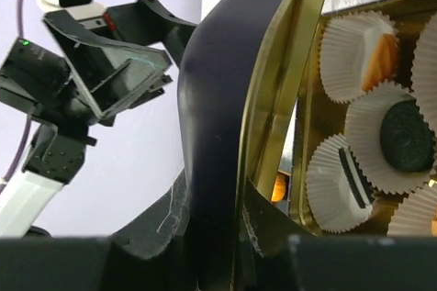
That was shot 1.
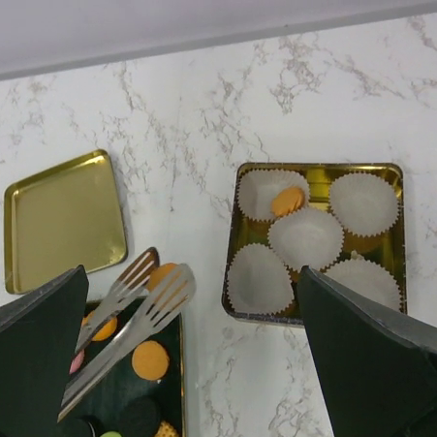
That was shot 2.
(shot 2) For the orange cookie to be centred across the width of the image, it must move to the right.
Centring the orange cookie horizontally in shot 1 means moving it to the left.
